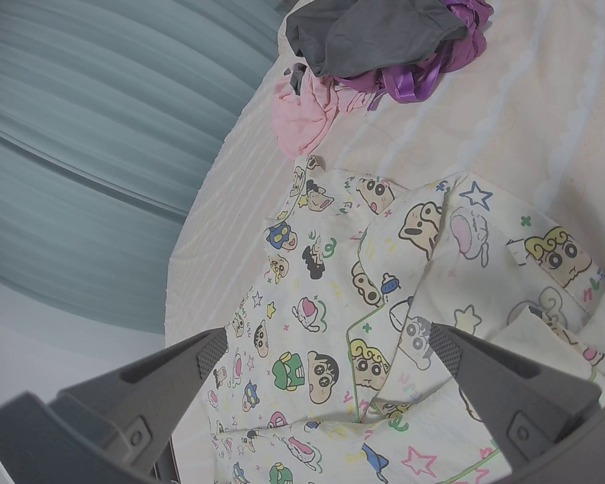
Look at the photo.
The depth at pixel column 152, row 65 is 89.4cm.
Pixel column 209, row 79 sits 107.0cm from the camera.
The real-world distance between pixel column 140, row 287 and pixel column 209, row 79 is approximately 176.0cm.
Looking at pixel column 339, row 418 and pixel column 140, row 287, the camera sits closer to pixel column 339, row 418.
